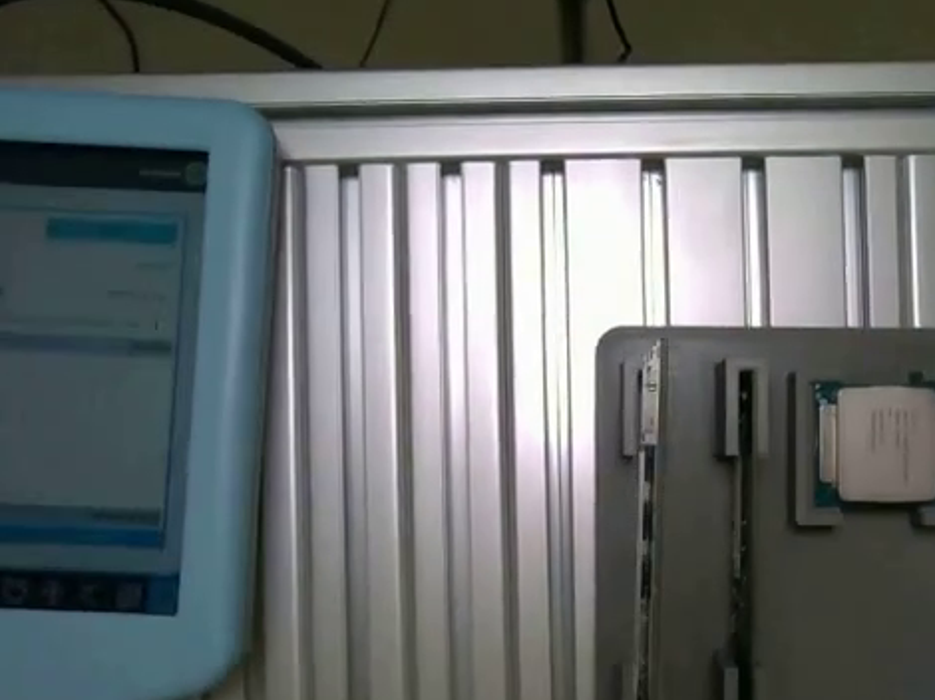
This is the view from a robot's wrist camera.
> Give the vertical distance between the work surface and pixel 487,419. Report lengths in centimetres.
0.0
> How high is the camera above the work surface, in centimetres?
30.7
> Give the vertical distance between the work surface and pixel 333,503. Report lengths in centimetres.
0.0
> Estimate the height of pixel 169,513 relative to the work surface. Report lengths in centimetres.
3.5
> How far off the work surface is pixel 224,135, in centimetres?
3.4
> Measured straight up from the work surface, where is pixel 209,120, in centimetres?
3.4
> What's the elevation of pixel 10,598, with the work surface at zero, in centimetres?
3.6
